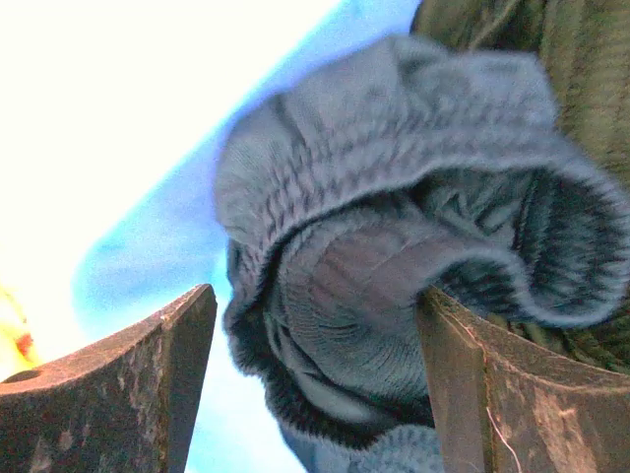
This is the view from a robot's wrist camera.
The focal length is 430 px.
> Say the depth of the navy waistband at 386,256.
130mm
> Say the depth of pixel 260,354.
166mm
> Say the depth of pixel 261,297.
156mm
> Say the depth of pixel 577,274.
154mm
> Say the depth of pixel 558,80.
164mm
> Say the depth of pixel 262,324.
163mm
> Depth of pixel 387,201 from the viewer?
141mm
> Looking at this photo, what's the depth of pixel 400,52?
150mm
